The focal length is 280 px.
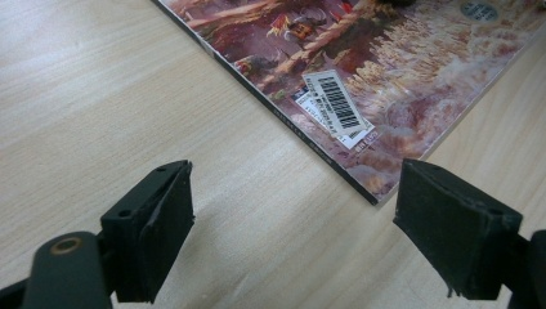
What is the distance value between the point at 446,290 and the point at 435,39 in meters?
0.142

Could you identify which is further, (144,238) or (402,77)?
(402,77)

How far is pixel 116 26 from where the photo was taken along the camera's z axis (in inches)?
6.42

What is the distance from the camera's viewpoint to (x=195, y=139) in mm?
132

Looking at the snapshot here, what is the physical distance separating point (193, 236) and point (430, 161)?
11.6 centimetres

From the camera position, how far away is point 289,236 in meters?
0.114

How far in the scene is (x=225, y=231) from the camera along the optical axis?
113 mm

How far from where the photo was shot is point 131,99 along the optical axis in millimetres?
140

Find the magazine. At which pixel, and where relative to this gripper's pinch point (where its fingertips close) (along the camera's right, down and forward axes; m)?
(361, 71), offset (0.039, -0.053, 0.039)

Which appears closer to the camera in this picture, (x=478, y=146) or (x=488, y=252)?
(x=488, y=252)

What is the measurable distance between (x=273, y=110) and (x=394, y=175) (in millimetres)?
64

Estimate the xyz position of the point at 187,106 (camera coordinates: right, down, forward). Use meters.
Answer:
(-0.043, -0.024, 0.140)

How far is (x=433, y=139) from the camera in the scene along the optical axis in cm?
13.4

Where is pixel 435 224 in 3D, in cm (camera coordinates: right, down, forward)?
(4.4, 1.9, 7.5)

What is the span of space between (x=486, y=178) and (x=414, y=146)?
0.132ft

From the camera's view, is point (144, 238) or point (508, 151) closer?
point (144, 238)

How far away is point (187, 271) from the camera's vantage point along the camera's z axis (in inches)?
4.13

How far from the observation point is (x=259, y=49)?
15.4cm
